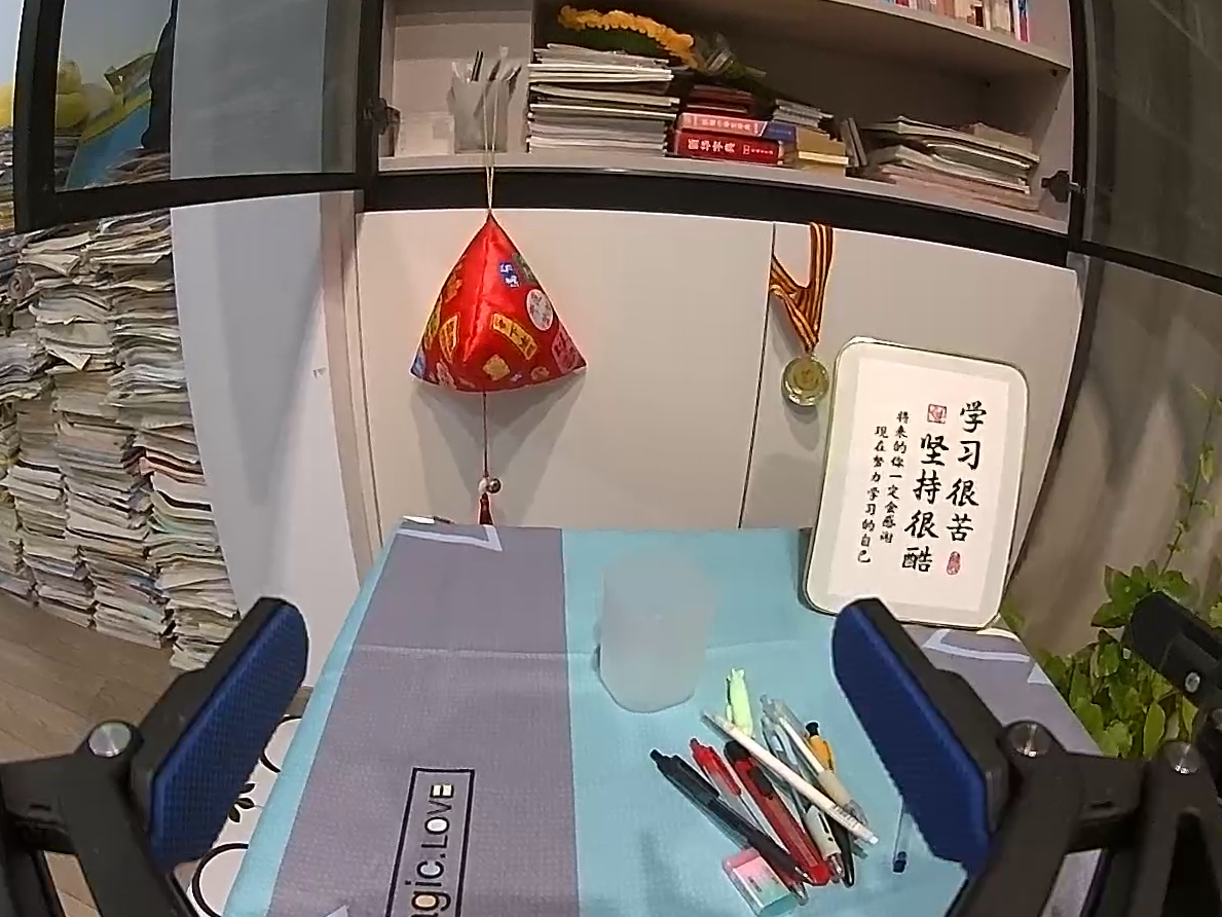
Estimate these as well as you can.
Input: Determine whether the frosted pen cup at (645, 654) is narrower than 100 millimeters.
Output: yes
